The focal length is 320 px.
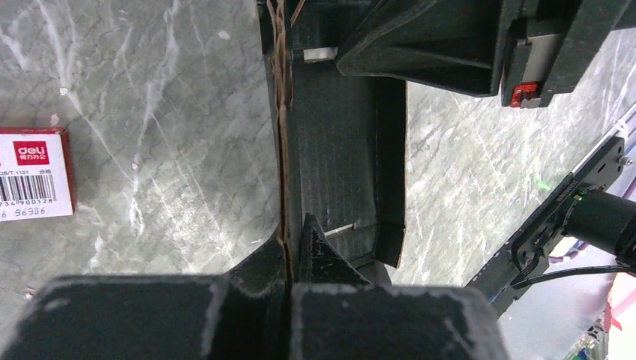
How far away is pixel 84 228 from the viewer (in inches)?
6.36

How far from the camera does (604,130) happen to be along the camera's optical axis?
0.384 m

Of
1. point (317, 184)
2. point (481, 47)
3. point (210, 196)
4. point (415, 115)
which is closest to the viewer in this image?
point (481, 47)

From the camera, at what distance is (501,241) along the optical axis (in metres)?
0.364

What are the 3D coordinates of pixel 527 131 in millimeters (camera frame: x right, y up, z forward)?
(203, 49, 309)

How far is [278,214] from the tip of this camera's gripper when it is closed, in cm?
6.6

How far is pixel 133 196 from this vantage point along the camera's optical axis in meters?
0.167

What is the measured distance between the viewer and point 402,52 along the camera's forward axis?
15.0 centimetres

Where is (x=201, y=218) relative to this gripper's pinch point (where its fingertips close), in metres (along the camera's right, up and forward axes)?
(-0.061, -0.004, 0.039)

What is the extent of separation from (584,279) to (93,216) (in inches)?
27.64

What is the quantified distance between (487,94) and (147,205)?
0.583 feet

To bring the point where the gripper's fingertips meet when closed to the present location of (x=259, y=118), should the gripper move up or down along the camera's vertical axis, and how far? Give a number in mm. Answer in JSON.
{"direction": "up", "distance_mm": 53}

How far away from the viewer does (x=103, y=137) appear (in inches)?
5.96

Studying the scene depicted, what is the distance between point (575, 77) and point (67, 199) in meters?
0.208

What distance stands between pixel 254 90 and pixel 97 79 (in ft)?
0.236

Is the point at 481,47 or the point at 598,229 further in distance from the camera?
the point at 598,229

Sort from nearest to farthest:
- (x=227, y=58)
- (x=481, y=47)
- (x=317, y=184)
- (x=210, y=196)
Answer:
(x=481, y=47) → (x=227, y=58) → (x=210, y=196) → (x=317, y=184)

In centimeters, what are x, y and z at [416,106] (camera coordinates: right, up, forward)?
(7.2, 5.4, 23.3)

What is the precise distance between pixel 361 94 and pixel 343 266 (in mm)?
145

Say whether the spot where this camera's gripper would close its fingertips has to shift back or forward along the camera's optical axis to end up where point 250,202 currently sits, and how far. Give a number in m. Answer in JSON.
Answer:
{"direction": "forward", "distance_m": 0.051}

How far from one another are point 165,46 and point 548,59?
0.156m

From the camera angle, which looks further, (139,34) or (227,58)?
(227,58)

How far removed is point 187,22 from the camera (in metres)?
0.150

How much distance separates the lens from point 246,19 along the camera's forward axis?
16.2 centimetres

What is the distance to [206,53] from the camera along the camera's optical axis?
0.159 meters

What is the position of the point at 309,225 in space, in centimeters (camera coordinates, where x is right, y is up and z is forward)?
(-0.3, -1.7, 12.4)

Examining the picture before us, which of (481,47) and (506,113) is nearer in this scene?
(481,47)
